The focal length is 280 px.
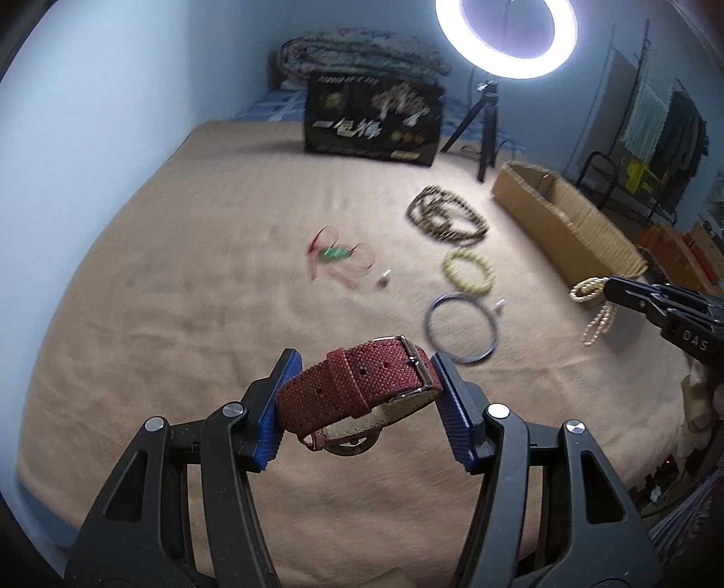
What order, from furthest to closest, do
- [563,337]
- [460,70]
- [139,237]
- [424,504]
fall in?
[460,70], [139,237], [563,337], [424,504]

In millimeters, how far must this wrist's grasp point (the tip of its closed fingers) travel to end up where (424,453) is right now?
100

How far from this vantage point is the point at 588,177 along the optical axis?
1.659 meters

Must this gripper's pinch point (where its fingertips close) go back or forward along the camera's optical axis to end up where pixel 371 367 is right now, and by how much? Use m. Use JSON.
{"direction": "back", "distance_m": 0.051}

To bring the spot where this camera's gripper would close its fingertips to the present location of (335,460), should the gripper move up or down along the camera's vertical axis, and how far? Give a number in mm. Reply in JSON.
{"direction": "down", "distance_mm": 81}

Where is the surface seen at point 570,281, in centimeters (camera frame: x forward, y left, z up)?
(29.0, -27.1, 0.5)

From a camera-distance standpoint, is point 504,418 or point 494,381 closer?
point 504,418

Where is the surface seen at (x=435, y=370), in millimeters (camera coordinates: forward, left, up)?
(97, -27, -31)

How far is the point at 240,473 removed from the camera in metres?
0.052

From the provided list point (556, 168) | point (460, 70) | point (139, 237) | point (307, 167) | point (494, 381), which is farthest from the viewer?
point (556, 168)

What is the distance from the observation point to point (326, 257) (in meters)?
0.276

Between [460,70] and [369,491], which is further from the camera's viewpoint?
[460,70]

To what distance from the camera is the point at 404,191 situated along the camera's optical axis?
384mm

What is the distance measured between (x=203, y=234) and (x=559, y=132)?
2.343 metres

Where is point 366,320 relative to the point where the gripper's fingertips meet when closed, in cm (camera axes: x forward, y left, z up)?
(10.4, -0.4, 0.5)

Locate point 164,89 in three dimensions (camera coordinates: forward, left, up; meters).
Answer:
(0.325, 0.371, 0.368)

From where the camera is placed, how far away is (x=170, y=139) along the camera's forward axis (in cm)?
40.3

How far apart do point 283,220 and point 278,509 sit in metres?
0.284

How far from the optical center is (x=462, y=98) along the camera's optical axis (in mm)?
1391

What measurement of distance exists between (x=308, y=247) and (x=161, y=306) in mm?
161

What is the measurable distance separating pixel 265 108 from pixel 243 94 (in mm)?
103

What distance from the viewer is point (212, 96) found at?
20.26 inches

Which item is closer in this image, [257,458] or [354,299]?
[257,458]

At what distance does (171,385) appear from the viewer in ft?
0.565

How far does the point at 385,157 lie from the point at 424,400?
0.448m

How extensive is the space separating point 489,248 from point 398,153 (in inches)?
9.48

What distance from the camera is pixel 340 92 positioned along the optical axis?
0.385 meters
